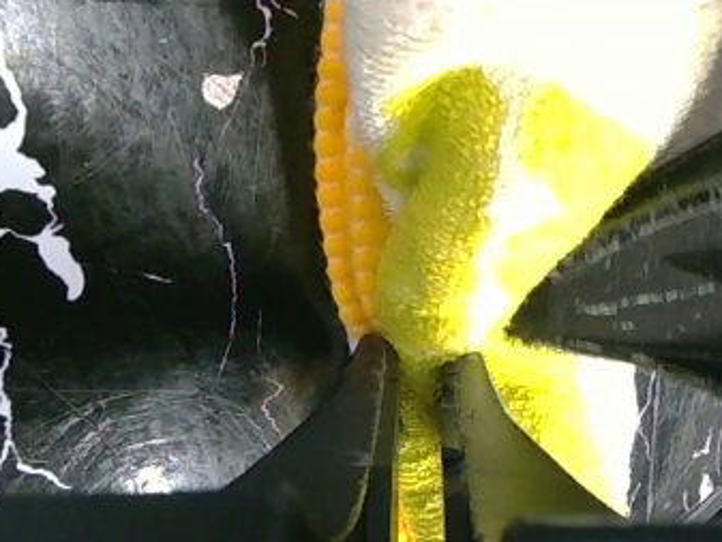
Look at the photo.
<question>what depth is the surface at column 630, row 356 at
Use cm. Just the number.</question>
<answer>13.0</answer>
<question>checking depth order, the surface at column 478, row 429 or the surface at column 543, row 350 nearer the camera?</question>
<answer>surface at column 478, row 429</answer>
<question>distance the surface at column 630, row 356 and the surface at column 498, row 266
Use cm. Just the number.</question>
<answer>3.1</answer>
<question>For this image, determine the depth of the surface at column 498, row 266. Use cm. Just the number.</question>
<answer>11.5</answer>
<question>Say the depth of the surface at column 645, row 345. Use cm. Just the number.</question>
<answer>12.7</answer>
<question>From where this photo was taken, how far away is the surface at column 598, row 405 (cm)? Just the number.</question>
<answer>14.0</answer>
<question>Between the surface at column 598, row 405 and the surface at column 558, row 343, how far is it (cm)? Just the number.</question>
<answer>1.7</answer>
